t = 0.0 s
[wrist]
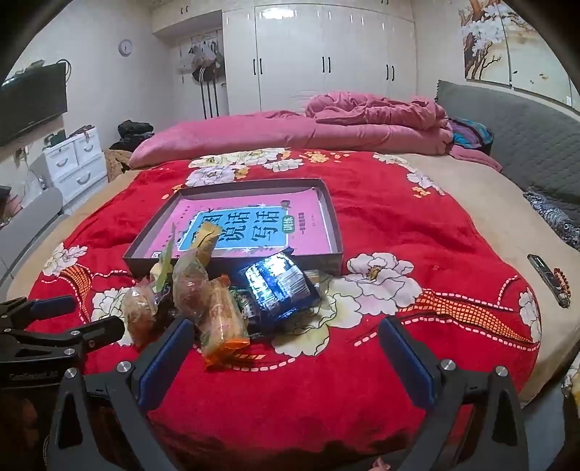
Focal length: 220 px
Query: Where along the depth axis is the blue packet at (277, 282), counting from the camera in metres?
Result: Roughly 0.200 metres.
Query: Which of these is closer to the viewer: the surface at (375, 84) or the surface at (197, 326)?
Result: The surface at (197, 326).
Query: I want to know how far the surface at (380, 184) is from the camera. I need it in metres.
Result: Roughly 0.434 metres.
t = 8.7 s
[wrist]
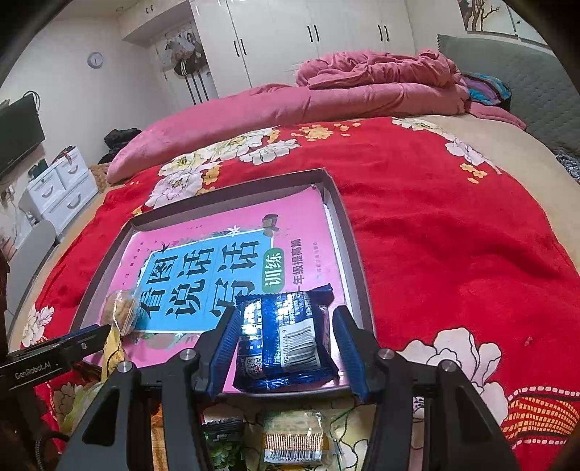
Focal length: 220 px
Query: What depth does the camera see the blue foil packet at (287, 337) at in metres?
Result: Roughly 0.121 metres.
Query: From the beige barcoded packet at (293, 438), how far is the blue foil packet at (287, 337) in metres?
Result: Roughly 0.060 metres.
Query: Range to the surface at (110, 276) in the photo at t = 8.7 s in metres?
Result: Roughly 0.233 metres.
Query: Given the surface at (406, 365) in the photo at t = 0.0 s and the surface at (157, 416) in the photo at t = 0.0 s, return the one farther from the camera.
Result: The surface at (157, 416) in the photo at t = 0.0 s.
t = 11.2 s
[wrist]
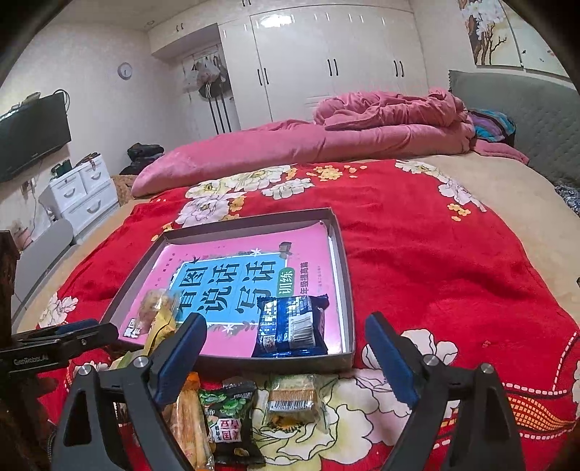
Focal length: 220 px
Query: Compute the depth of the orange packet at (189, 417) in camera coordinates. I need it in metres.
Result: Roughly 0.123 metres.
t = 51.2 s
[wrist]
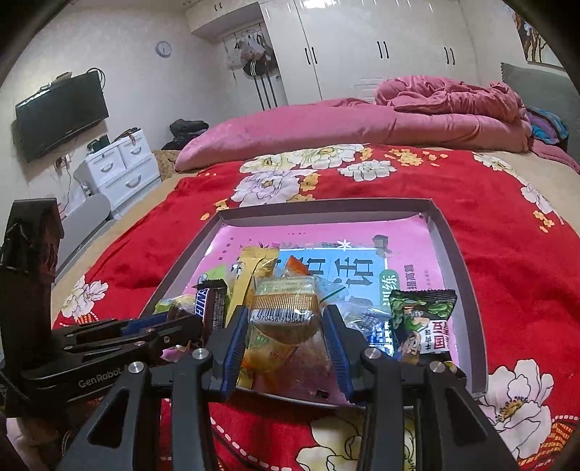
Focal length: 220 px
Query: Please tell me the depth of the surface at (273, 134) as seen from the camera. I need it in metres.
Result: Roughly 0.578 metres.
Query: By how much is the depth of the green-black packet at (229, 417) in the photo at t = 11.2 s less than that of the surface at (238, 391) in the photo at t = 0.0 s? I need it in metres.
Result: 0.033 metres.
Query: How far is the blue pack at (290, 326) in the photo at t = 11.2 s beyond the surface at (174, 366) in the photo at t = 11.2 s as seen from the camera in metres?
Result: Roughly 0.107 metres.
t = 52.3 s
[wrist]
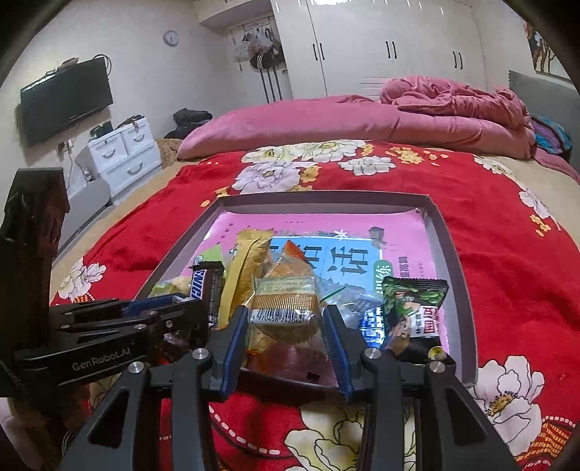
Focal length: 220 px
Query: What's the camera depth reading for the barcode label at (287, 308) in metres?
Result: Roughly 0.105 metres.
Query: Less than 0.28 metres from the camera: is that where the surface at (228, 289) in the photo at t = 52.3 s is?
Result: Yep.
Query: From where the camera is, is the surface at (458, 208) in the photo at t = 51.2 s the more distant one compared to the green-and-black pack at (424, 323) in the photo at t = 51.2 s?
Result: Yep.
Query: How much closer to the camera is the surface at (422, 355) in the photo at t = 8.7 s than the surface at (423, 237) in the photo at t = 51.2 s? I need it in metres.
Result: 0.107 metres.
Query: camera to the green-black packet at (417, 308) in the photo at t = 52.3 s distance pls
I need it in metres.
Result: Roughly 0.110 metres.
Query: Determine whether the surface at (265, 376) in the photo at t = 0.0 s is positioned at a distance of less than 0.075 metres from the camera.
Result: Nope.
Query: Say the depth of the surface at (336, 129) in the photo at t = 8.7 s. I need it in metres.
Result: Roughly 0.398 metres.
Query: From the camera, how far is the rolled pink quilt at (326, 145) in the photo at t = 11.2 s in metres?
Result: Roughly 0.612 metres.
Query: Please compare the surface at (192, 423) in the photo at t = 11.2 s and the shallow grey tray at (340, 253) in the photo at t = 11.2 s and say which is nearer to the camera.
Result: The surface at (192, 423) in the photo at t = 11.2 s.
